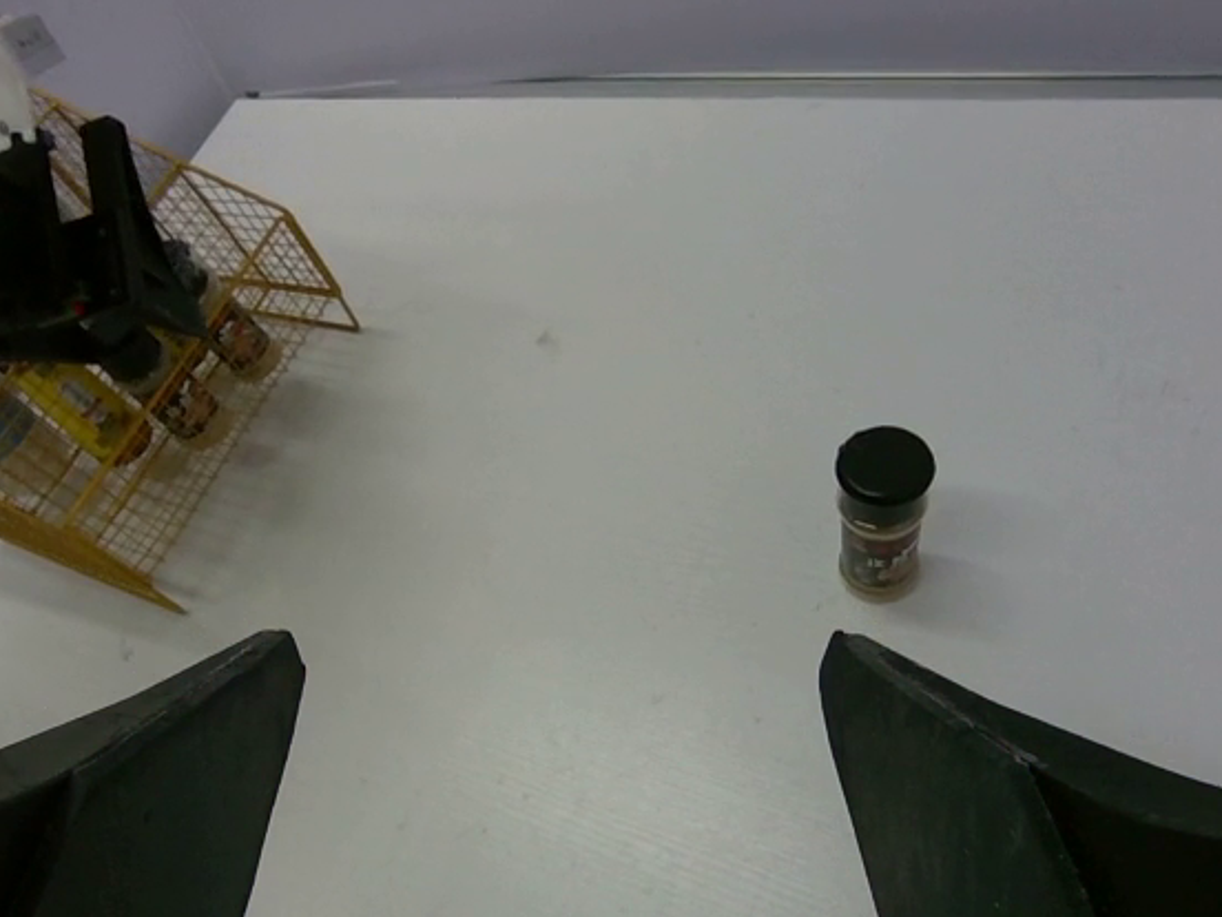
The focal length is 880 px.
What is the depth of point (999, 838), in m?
0.087
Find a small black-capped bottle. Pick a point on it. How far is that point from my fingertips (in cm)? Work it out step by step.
Where the fingertips would meet: at (554, 650), depth ≈ 14.9 cm
Small black-capped bottle: at (884, 464), depth ≈ 37.3 cm
Forward = object depth − fingertip depth = 37.3 − 14.9 = 22.4 cm
Right of the fingertips ≈ 14.1 cm
Down from the fingertips ≈ -4.8 cm
Distance = √(forward² + right² + down²) = √(22.4² + 14.1² + (-4.8)²) = 26.9 cm
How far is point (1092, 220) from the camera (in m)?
0.532
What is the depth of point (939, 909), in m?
0.101
